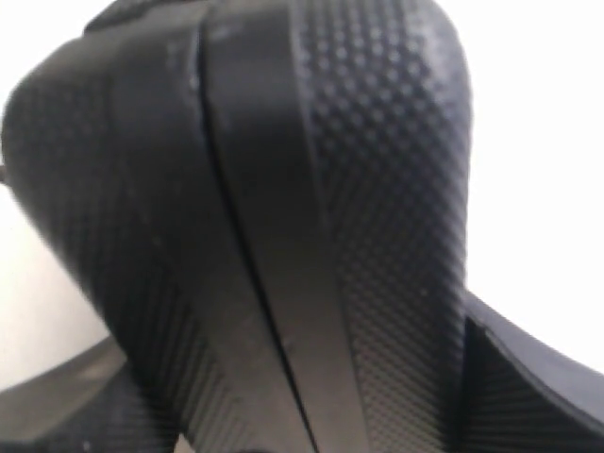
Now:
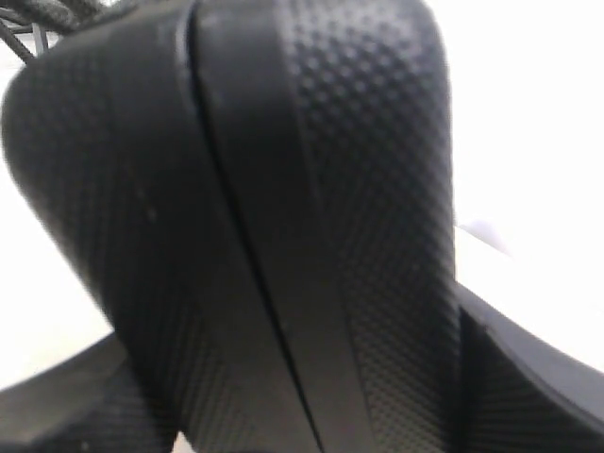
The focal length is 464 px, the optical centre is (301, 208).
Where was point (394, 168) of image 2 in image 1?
moved
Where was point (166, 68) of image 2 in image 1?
moved
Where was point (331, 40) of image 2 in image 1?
moved
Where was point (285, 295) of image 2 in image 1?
moved
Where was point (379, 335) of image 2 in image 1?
moved
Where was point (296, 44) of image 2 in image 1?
moved
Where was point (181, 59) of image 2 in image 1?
moved
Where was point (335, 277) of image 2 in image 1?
moved
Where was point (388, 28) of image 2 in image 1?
moved
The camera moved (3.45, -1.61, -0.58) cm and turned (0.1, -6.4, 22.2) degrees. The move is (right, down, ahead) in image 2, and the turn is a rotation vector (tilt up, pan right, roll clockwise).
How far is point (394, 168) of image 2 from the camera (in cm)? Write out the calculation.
Same point in image 1: it moved, so can't triangulate
Estimated depth ≈ 5.9 cm
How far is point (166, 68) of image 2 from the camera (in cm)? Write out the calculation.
Same point in image 1: it moved, so can't triangulate
Estimated depth ≈ 5.3 cm
